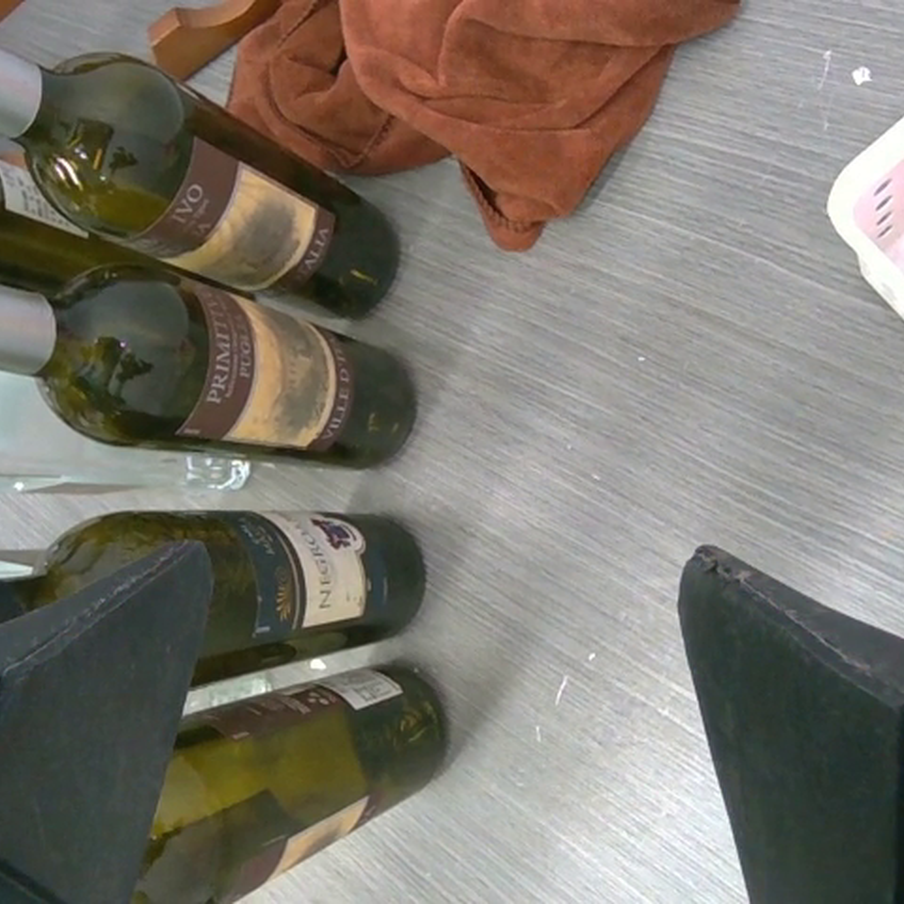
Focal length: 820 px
**Question:** In this wrist camera shot, should the orange cloth @ 505,83 be moved to the right or to the left to line up with the gripper?
**Answer:** Left

**Question:** In the camera's frame, what displacement brings the orange cloth @ 505,83 to where the wine bottle @ 300,761 is? Give left/right, up/down and forward/back.
**Answer:** Left: 92 mm, down: 323 mm and back: 81 mm

